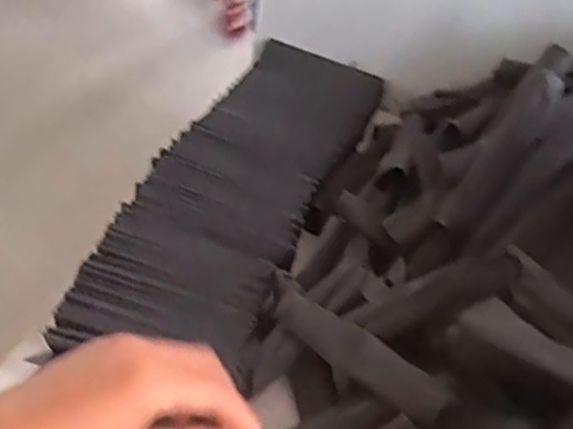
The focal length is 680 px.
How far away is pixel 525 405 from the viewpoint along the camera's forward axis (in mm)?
479

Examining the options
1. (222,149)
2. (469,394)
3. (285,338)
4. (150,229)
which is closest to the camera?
(469,394)

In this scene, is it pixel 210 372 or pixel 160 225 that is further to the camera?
pixel 160 225

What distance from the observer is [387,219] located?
646 mm

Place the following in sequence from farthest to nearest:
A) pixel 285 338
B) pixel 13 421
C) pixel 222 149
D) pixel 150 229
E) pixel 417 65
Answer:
pixel 417 65
pixel 222 149
pixel 150 229
pixel 285 338
pixel 13 421

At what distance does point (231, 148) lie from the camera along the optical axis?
0.708 m

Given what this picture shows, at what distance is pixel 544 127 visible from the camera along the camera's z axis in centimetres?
55.5

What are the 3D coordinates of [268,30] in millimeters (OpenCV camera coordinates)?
(-22, -228, 846)

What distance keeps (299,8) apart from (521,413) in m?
0.524

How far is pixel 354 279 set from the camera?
57.9 cm

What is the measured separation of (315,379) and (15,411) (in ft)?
0.935

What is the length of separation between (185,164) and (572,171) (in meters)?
0.348

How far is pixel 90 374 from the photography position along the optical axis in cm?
31.2

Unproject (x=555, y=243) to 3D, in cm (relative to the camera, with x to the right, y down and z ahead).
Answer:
(20.8, 2.2, 54.2)

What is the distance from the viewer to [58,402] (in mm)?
305

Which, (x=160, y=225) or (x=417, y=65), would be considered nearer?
(x=160, y=225)

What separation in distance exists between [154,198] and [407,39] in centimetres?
36.9

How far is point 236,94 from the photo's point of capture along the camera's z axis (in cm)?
78.2

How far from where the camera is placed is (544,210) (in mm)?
544

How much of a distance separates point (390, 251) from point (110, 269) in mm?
254

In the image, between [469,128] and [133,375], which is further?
[469,128]

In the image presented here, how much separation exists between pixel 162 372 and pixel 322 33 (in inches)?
22.74

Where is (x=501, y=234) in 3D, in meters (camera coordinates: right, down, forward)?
(0.172, 0.016, 0.557)
